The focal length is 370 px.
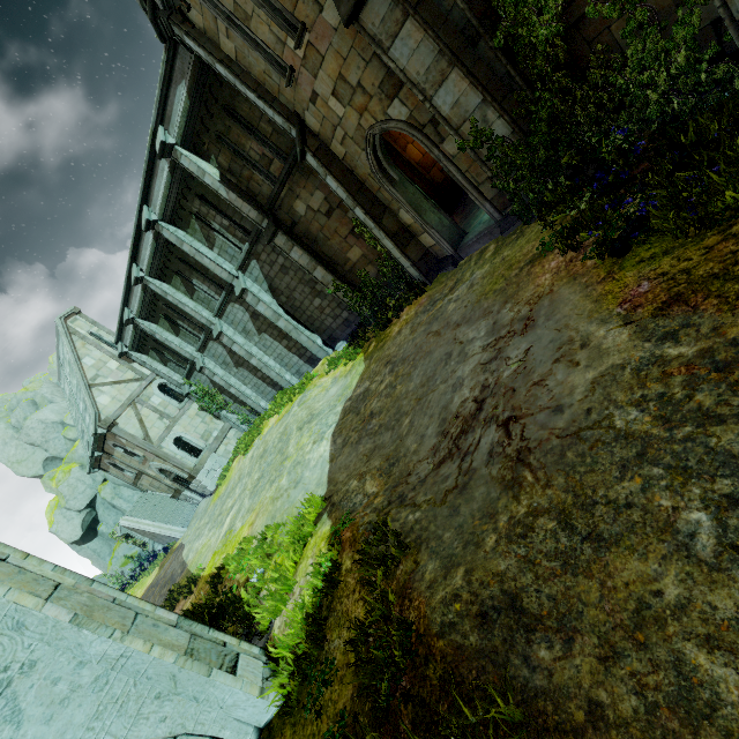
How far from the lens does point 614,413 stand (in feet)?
11.7

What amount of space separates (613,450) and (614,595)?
1198mm

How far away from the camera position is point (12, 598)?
370cm

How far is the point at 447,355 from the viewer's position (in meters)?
7.43

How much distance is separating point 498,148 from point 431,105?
1.70 m

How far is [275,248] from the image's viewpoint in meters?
15.2

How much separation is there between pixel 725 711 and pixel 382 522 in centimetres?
351

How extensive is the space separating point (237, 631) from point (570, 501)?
7.41 metres

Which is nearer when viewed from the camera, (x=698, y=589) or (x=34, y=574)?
(x=698, y=589)

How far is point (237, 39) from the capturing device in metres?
8.88

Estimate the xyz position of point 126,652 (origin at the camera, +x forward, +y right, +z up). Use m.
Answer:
(4.02, -2.64, -3.08)

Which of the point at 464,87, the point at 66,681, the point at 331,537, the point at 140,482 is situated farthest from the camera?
the point at 140,482

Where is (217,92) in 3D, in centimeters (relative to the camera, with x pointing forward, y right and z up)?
(1180, -485, 884)

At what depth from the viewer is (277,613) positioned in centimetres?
585

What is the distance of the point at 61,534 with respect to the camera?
100ft

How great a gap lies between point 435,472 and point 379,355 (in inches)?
255

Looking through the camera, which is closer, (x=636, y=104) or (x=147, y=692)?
(x=147, y=692)

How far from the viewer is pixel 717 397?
2910 millimetres

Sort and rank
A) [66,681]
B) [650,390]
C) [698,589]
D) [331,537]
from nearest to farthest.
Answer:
[698,589] < [650,390] < [66,681] < [331,537]

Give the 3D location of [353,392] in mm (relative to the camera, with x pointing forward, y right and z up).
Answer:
(11367, -480, -693)

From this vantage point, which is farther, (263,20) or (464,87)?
(263,20)

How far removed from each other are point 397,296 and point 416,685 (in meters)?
11.8

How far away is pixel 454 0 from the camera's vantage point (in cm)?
665
